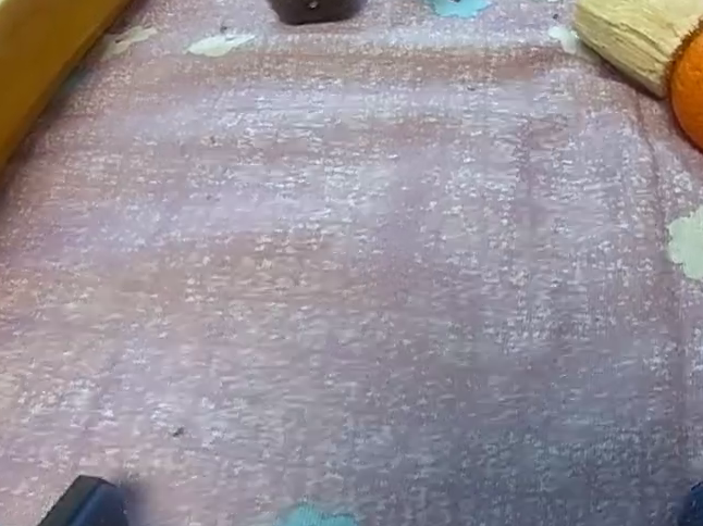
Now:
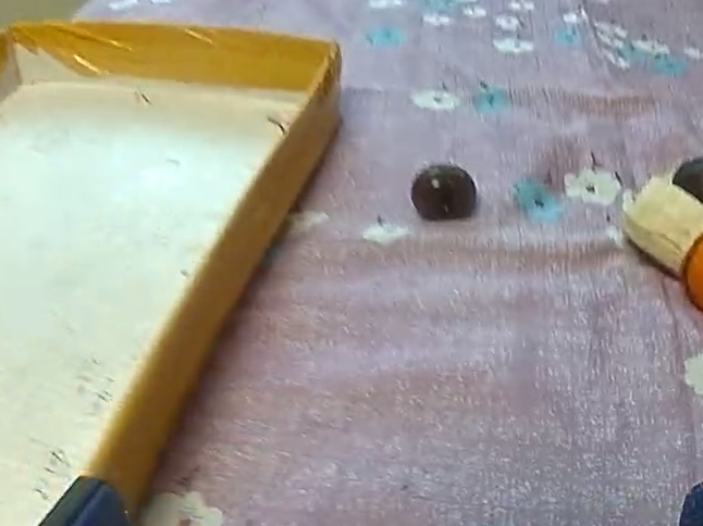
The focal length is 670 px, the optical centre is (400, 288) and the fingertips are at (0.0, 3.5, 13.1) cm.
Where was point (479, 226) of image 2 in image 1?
[361, 27]
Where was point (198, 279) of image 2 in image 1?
out of view
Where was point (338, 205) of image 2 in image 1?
[174, 16]
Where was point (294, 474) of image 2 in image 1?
[34, 405]
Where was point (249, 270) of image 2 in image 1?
[24, 106]
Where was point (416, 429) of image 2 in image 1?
[213, 332]
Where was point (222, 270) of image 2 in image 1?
out of view
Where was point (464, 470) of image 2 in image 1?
[281, 402]
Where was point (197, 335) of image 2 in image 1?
out of view
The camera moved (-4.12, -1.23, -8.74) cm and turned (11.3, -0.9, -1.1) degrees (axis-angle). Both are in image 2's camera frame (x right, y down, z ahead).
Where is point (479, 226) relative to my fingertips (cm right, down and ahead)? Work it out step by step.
In image 1: (361, 27)
Lens distortion: significant, but it mostly cancels in the depth
Without the rotation = (361, 27) rotated by (-11.3, 0.9, 1.1) degrees = (377, 170)
Disparity in x = 377 - 479 = -102 px
Pixels from centre = 377 - 400 = -23 px
Depth = (focal length · move right - pixels from centre · move ahead) / disparity = (670 · (-4.12) - (-23) · (-8.74)) / (-102) = (-2760.4 - 201.02) / (-102) = -2961.42 / (-102) = 29.0 cm
Right of the camera = (x - centre x) · depth / focal length = (479 - 400) · 29.0 / 670 = 3.4 cm
Down from the camera = (y - centre y) · depth / focal length = (226 - 288) · 29.0 / 670 = -2.7 cm
From the fingertips = (right, down, depth) - fingertips = (3.4, -2.7, 29.0) - (0.0, 3.5, 13.1) = (3.4, -6.2, 15.9) cm
Would the fingertips close on that exact spot? no
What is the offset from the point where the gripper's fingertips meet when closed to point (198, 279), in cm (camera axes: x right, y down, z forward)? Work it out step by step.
In image 1: out of view, so can't triangulate
Estimated depth ≈ 20.6 cm
Right of the camera ≈ -6.4 cm
Down from the camera ≈ -0.3 cm
From the fingertips = (right, down, depth) - fingertips = (-6.4, -0.3, 20.6) - (0.0, 3.5, 13.1) = (-6.4, -3.8, 7.5) cm
Would the fingertips close on that exact spot? no
